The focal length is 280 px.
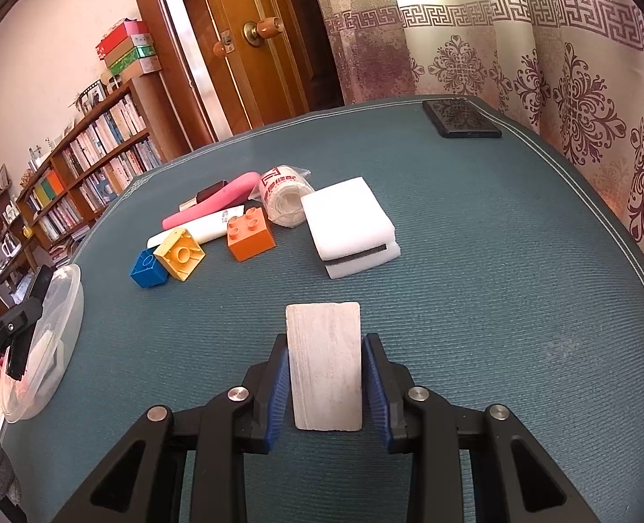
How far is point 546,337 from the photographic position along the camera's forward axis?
98 millimetres

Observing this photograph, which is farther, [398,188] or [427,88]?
[427,88]

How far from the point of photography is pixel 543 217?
0.150 meters

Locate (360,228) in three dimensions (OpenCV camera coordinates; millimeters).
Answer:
(21, -18, 147)

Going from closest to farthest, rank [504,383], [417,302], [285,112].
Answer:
[504,383] < [417,302] < [285,112]

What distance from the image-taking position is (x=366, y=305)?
14.4 centimetres

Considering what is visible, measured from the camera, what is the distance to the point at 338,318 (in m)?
0.103

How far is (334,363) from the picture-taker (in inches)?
4.06

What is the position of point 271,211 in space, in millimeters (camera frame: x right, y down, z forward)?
(-36, -36, 192)

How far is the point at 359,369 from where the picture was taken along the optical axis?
102 millimetres

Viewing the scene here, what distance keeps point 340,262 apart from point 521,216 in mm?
136

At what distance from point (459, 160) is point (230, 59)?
504 mm

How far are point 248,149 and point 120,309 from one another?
0.982 feet

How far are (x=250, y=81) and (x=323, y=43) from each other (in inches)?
14.84

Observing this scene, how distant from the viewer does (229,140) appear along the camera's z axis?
0.473 m

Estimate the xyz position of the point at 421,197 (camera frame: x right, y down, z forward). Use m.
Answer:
(0.076, -0.049, 0.197)

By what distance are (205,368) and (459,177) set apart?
0.236 metres

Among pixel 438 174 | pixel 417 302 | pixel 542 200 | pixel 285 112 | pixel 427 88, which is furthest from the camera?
pixel 285 112

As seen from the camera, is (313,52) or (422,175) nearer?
(422,175)

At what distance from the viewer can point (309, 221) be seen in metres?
0.164

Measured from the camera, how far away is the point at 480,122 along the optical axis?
266 mm

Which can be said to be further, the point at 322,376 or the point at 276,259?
the point at 276,259

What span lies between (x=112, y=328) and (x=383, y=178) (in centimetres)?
27.7
